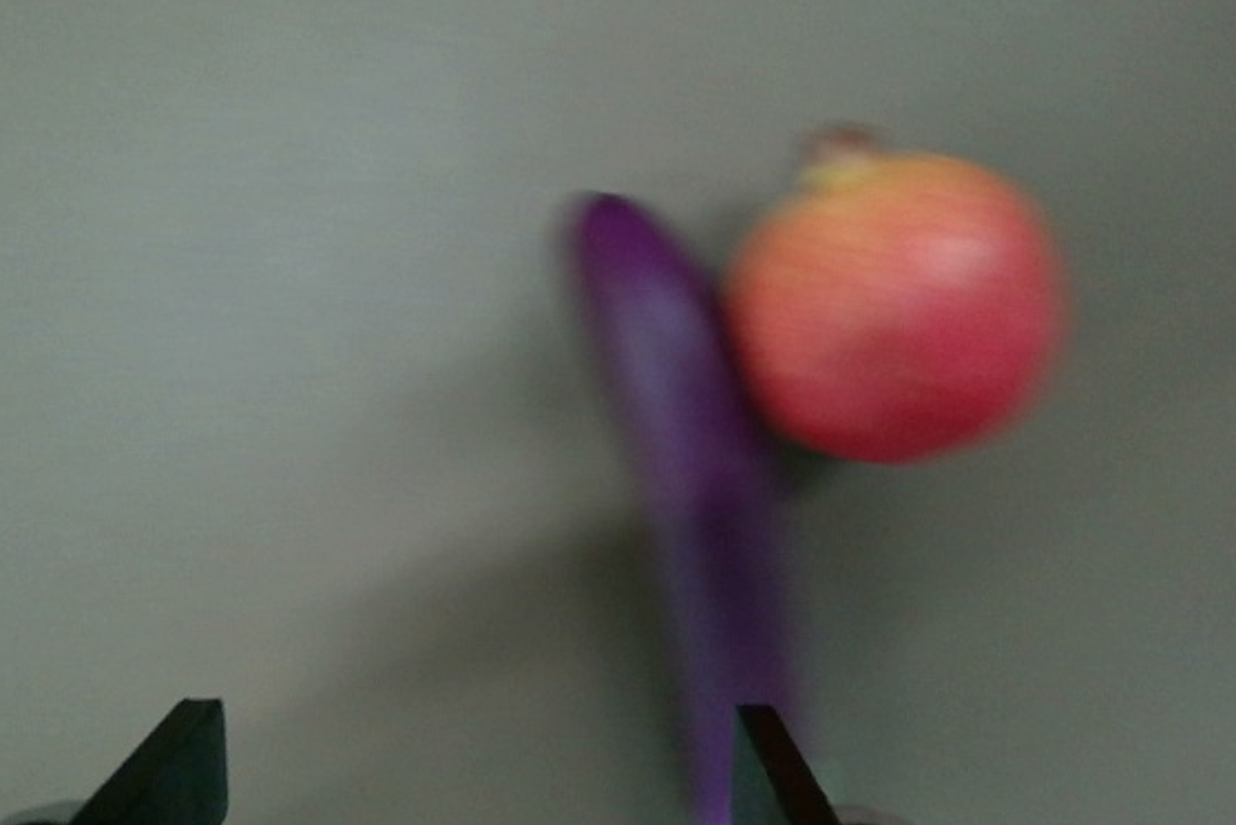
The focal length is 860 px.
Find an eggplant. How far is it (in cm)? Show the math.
Location: (697, 441)
Endpoints: (655, 548), (780, 522)
Span in pixels = sqrt((780 - 655)^2 + (548 - 522)^2) = 128 px
True span: about 3.5 cm
Depth = focal length * true span / span in pixels = 860 * 3.5 / 128 = 23.5 cm
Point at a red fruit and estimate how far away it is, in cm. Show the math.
Location: (894, 299)
Endpoints: (736, 263), (1055, 350)
Span in pixels = sqrt((1055 - 736)^2 + (350 - 263)^2) = 331 px
True span: about 7.6 cm
Depth = focal length * true span / span in pixels = 860 * 7.6 / 331 = 19.7 cm
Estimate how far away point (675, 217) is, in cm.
25.0
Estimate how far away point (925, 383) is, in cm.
19.5
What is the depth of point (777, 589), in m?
0.24
